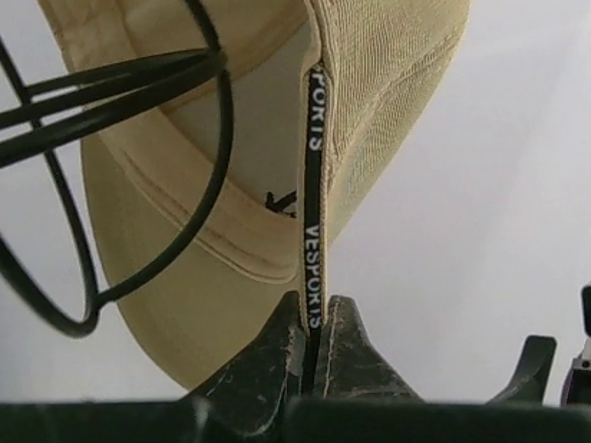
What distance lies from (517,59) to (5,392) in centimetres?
64.9

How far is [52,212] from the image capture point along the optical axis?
0.565 metres

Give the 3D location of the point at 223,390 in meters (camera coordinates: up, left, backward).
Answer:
(-0.025, 0.011, -0.084)

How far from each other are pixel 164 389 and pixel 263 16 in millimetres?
485

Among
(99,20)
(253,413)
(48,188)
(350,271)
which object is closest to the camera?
(253,413)

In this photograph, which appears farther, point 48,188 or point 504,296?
point 504,296

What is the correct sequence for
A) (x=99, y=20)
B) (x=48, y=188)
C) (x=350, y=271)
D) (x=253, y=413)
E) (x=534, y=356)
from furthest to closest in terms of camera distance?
(x=350, y=271), (x=48, y=188), (x=534, y=356), (x=99, y=20), (x=253, y=413)

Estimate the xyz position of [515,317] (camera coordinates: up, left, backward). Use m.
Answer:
(-0.120, -0.275, -0.679)

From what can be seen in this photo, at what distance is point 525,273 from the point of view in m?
0.676

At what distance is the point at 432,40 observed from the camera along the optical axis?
0.479 ft

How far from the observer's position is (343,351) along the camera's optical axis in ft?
0.326

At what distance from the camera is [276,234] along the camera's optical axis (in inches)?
8.06

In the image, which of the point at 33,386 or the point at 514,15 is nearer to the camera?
the point at 33,386

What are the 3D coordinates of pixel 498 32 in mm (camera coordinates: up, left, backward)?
(218, -234, -638)

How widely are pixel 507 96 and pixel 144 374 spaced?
512mm

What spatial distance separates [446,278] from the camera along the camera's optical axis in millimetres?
653

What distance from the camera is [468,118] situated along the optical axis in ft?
2.099

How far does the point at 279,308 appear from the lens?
130mm

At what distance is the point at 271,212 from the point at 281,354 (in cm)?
11.4

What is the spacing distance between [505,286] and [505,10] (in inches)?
12.79

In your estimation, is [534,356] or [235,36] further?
[534,356]

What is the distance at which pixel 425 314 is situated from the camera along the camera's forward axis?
2.141 feet

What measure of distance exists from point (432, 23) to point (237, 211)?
0.102m
